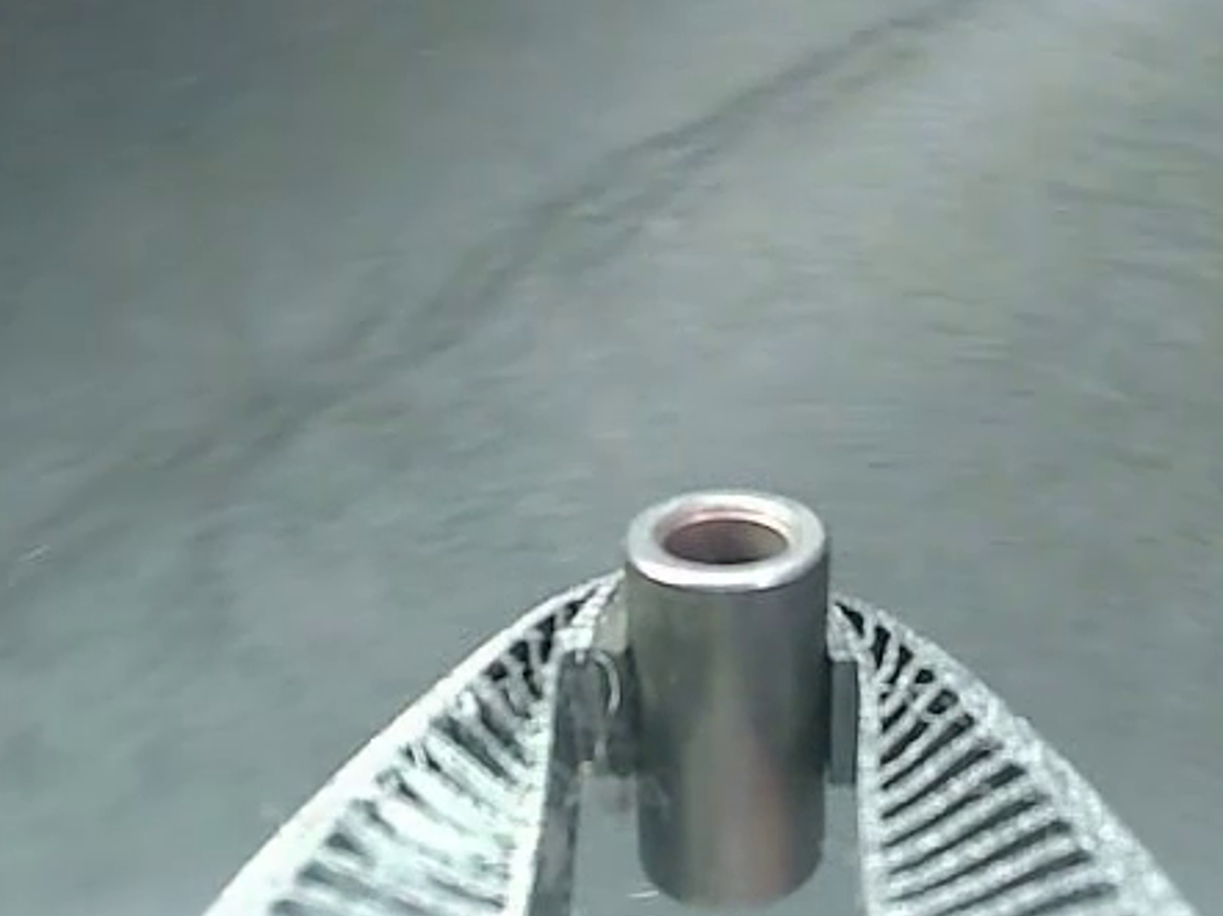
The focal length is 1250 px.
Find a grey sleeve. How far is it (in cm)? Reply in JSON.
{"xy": [723, 720], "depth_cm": 12.1}
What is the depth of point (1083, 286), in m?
0.223
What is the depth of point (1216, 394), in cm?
21.1
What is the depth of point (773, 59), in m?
0.254
